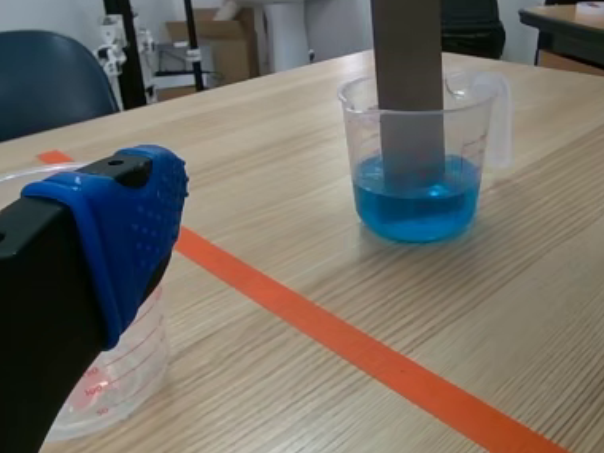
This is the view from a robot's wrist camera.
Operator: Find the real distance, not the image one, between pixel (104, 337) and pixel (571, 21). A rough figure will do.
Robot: 103 cm
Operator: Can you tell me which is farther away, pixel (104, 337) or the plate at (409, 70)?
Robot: the plate at (409, 70)
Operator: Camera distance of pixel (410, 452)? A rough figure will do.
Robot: 24 cm
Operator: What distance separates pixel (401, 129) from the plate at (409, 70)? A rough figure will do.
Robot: 4 cm
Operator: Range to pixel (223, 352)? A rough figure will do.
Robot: 30 cm
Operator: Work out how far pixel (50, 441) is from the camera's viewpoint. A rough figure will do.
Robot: 25 cm
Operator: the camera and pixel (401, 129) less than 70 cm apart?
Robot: yes
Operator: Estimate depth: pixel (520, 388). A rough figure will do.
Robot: 26 cm
